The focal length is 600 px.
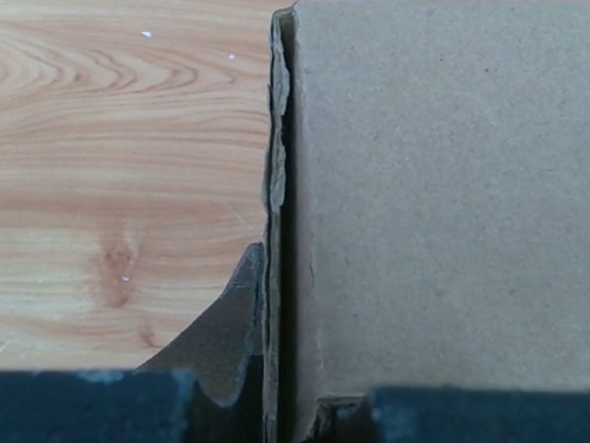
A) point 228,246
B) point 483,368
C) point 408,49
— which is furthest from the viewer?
point 228,246

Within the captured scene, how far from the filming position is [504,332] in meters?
0.06

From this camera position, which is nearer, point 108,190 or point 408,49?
point 408,49

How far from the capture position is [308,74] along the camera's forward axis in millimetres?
81

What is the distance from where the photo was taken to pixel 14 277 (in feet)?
0.81

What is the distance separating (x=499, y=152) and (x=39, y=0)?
0.953 feet

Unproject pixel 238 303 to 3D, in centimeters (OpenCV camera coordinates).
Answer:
(-1.0, 1.4, 10.6)

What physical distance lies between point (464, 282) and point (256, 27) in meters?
0.26

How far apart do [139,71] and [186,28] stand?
0.111 ft

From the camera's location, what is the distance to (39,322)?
24.2 centimetres

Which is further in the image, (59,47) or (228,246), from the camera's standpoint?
(59,47)

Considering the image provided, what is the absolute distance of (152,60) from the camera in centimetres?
28.8

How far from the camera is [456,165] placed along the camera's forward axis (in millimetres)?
73

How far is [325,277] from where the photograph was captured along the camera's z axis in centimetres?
6.7

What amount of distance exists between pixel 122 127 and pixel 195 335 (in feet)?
0.67

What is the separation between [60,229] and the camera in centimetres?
25.6

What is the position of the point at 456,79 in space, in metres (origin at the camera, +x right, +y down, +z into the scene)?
(0.022, -0.019, 0.080)

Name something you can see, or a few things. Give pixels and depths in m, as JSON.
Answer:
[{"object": "box", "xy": [579, 211], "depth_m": 0.070}]
